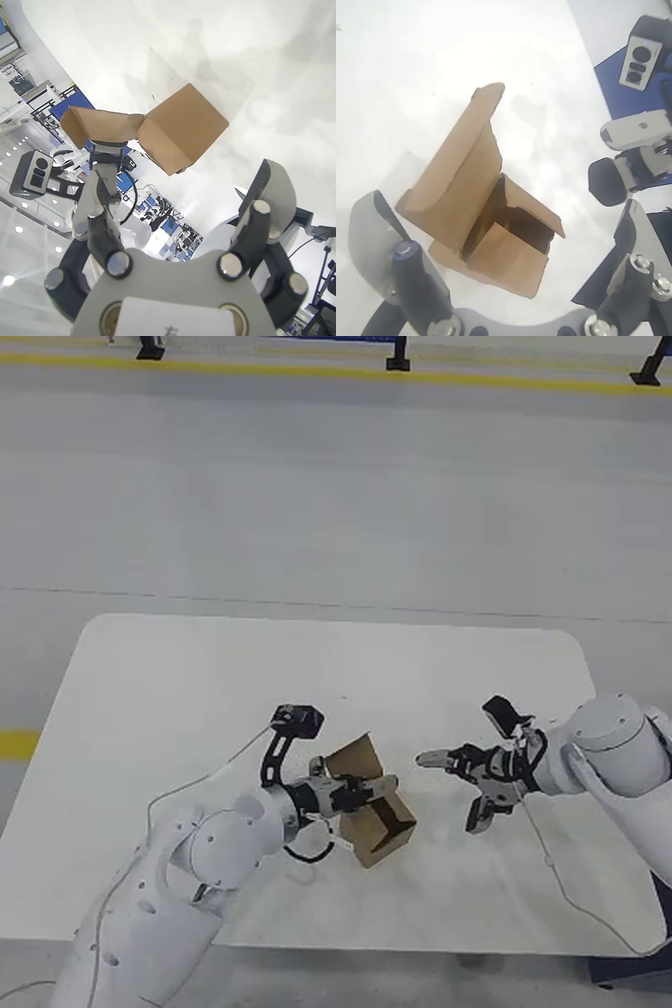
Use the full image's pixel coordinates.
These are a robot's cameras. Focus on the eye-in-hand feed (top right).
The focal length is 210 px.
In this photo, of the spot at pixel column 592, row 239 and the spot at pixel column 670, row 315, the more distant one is the spot at pixel column 592, row 239.
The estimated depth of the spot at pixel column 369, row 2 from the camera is 244 millimetres.
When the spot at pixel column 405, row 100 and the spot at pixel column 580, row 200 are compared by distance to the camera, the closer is the spot at pixel column 405, row 100.
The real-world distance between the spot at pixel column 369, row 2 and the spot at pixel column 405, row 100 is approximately 116 millimetres.
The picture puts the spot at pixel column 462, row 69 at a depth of 289 millimetres.
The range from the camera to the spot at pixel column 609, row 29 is 2403 millimetres.
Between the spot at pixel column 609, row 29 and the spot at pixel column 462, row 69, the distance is 2873 millimetres.
